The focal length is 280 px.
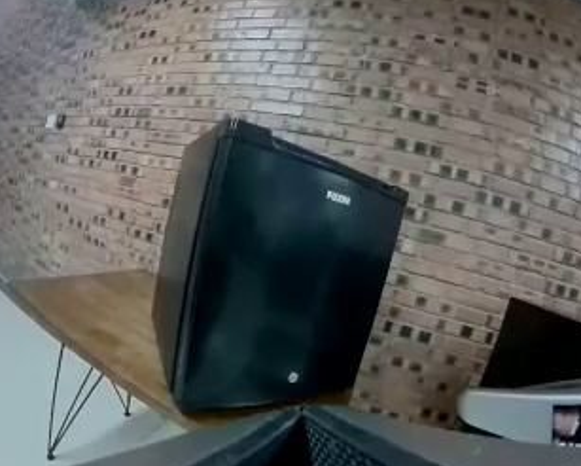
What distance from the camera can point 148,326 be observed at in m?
0.705

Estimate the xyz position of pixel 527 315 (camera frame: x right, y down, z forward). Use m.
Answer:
(0.664, 0.223, 0.642)

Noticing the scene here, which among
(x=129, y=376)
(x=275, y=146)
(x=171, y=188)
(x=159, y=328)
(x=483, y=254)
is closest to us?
(x=275, y=146)

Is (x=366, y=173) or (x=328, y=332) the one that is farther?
(x=366, y=173)

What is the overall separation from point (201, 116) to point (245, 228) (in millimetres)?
1049

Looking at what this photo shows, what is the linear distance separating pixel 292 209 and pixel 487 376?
2.785 feet

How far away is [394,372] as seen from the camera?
3.255ft

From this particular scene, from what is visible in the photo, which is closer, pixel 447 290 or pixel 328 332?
pixel 328 332

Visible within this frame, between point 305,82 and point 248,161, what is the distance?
2.923 ft

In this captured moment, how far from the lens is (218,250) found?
1.337 feet

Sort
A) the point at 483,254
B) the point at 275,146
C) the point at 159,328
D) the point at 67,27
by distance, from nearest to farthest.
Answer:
the point at 275,146, the point at 159,328, the point at 483,254, the point at 67,27

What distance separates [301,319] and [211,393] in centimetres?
20.3

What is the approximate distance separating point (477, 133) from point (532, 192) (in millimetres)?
301

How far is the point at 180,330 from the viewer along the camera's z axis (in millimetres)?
422

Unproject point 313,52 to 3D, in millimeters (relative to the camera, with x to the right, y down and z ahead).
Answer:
(94, -772, 1113)

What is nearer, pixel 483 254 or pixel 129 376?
pixel 129 376

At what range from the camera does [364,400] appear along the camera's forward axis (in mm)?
1019

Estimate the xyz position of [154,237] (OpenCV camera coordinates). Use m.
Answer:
(-0.662, 0.018, 1.316)

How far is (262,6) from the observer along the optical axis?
3.895ft

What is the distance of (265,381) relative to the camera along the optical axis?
0.476 metres

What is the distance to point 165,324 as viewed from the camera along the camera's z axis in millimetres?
526

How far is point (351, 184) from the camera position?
502mm

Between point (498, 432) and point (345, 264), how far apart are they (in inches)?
16.06
